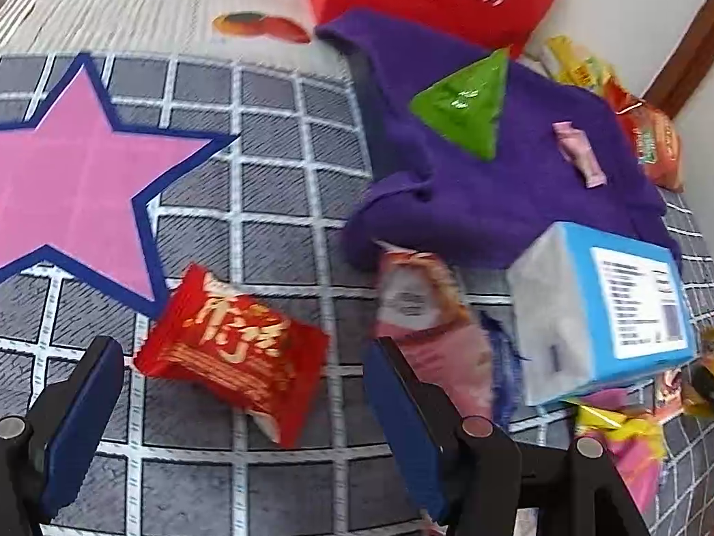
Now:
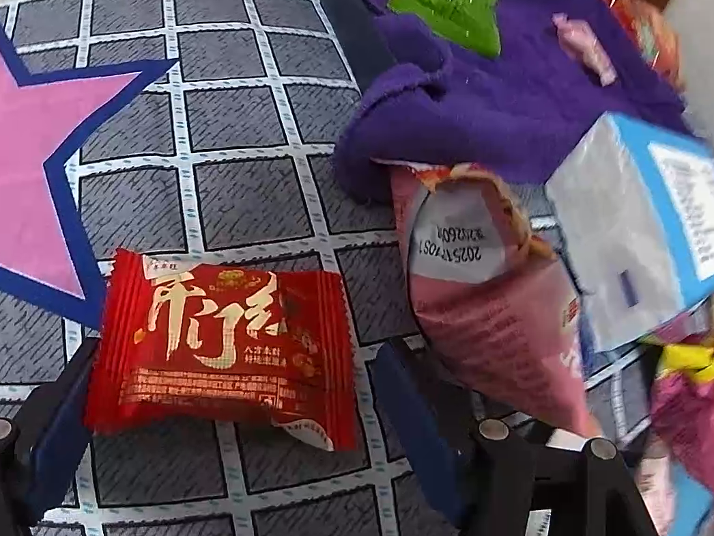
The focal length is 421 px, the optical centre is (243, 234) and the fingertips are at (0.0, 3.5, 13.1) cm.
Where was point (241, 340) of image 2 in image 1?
[250, 350]
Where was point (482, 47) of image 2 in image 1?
[479, 153]
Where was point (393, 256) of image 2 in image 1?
[371, 306]
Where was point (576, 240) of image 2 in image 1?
[523, 316]
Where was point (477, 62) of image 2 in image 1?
[473, 163]
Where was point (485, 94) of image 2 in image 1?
[471, 193]
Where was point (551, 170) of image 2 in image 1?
[512, 260]
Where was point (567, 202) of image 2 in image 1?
[521, 286]
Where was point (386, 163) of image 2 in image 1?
[377, 243]
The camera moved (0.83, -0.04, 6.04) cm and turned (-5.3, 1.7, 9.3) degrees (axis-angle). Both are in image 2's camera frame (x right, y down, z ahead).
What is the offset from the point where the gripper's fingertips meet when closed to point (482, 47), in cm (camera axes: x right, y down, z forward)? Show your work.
Match in image 1: (479, 153)
Lens distortion: too large to triangulate
Estimated depth ≈ 19.5 cm
Right of the camera ≈ 13.7 cm
Down from the camera ≈ -10.7 cm
From the fingertips = (right, down, depth) - fingertips = (13.7, -10.7, 19.5) - (0.0, 3.5, 13.1) = (13.7, -14.2, 6.4) cm
Between the fingers? no
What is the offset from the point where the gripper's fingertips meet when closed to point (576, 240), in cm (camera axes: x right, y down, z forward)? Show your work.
Match in image 1: (523, 316)
Lens distortion: too large to triangulate
Estimated depth ≈ 14.7 cm
Right of the camera ≈ 15.1 cm
Down from the camera ≈ 0.3 cm
From the fingertips = (right, down, depth) - fingertips = (15.1, 0.3, 14.7) - (0.0, 3.5, 13.1) = (15.1, -3.2, 1.6) cm
Between the fingers? no
